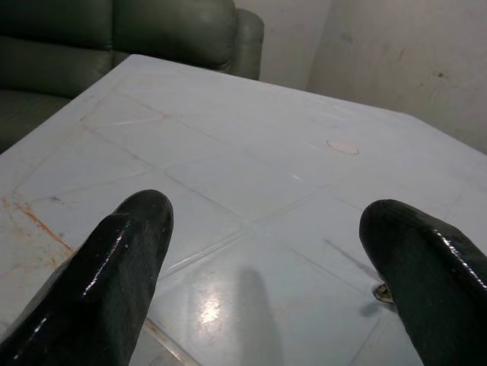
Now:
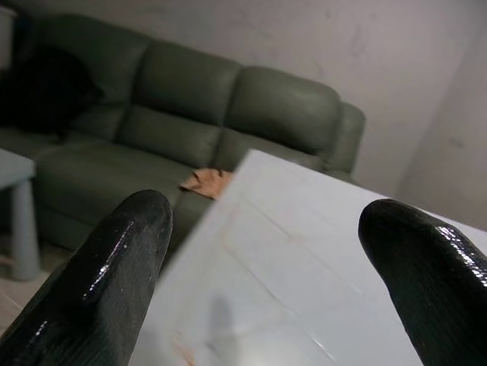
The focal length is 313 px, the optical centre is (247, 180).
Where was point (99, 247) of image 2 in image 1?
on the gripper
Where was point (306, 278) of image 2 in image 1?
[179, 144]
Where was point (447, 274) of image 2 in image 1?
on the gripper
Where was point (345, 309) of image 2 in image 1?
[218, 161]
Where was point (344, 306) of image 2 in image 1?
[217, 159]
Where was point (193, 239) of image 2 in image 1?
[43, 124]
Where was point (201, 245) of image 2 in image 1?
[53, 127]
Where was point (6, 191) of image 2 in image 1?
out of view
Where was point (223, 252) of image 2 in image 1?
[82, 132]
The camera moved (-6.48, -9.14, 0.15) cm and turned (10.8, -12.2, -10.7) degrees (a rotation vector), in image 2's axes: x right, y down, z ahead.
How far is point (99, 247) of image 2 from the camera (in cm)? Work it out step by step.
In image 1: it moves with the camera, so can't triangulate
Estimated depth: about 6.6 cm
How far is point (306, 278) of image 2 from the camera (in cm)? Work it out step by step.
In image 1: (179, 144)
Lens distortion: small
With the camera's turn undone = (179, 144) rotated by (-10.8, 12.2, 10.7) degrees = (249, 198)
Shift in y = 198 - 278 = -80 px
Pixels from centre = 198 - 180 = 18 px
Depth = (focal length * move down - pixels from centre * move ahead) / shift = (313 * (-9.14) - 18 * 0.15) / (-80) = (-2860.82 - 2.7) / (-80) = -2863.52 / (-80) = 35.8 cm
